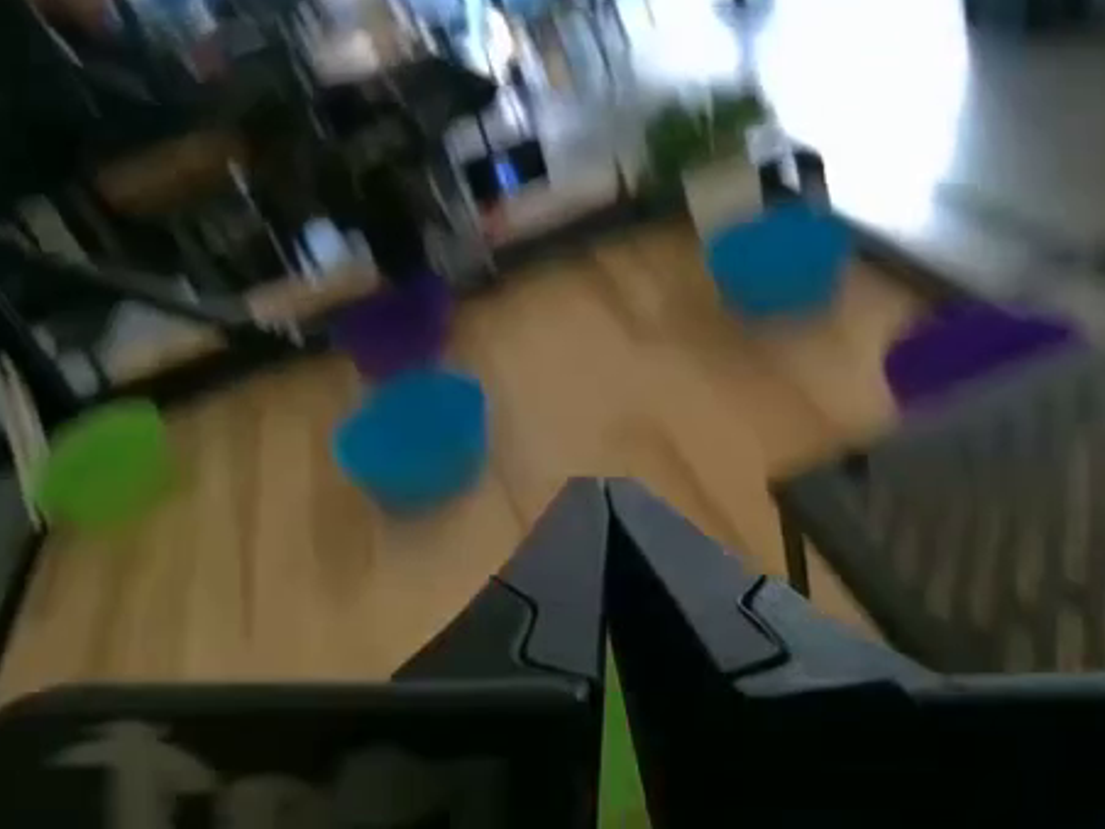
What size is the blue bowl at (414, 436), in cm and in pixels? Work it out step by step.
Actual size ≈ 11.2 cm
Opposite edges: (368, 492), (479, 381)
Size in the image = sqrt((479 - 368)^2 + (492 - 381)^2) = 157 px
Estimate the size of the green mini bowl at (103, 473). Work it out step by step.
Actual size ≈ 11.1 cm
Opposite edges: (35, 491), (169, 446)
Size in the image = sqrt((169 - 35)^2 + (491 - 446)^2) = 141 px
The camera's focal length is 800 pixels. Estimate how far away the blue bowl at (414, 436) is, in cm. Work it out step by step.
Depth = focal length * actual size / size in the image = 800 * 11.2 / 157 = 57.1 cm
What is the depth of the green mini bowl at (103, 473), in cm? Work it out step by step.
Depth = focal length * actual size / size in the image = 800 * 11.1 / 141 = 63.0 cm
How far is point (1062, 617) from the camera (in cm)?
22.2
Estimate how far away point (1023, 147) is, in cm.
245.7
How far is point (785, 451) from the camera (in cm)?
51.2
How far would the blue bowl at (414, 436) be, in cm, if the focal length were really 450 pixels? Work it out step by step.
Depth = focal length * actual size / size in the image = 450 * 11.2 / 157 = 32.1 cm
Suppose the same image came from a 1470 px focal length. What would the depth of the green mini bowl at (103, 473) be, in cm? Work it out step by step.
Depth = focal length * actual size / size in the image = 1470 * 11.1 / 141 = 115.7 cm
